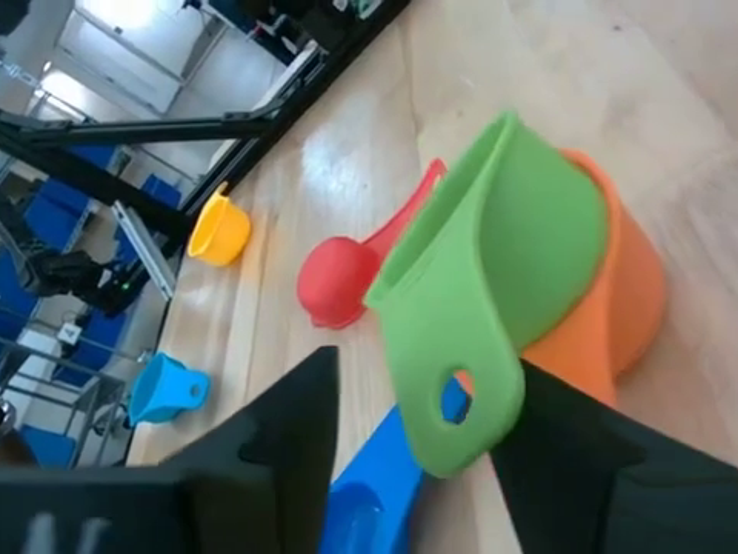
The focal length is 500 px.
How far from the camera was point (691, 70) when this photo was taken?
215 millimetres

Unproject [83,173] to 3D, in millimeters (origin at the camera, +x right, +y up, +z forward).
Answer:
(-370, 135, 636)

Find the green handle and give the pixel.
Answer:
(460, 403)

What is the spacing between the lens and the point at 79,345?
3.041m

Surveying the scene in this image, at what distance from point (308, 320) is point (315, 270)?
0.174 ft

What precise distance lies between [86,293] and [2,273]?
2.625 metres

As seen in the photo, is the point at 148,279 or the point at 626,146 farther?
the point at 148,279

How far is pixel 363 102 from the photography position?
45.9 centimetres

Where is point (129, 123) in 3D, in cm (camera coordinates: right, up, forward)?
(-29.0, 18.5, 59.7)

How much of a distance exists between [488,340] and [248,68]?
4.471m

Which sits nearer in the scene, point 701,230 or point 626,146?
point 701,230

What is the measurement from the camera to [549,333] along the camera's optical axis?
13.6cm

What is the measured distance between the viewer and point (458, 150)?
31.4 cm

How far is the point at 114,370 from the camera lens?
3219 millimetres

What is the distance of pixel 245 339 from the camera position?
0.425 metres

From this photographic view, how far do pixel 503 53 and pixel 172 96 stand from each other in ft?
15.312

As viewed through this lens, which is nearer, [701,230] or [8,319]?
[701,230]

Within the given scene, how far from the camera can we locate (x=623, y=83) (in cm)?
23.9
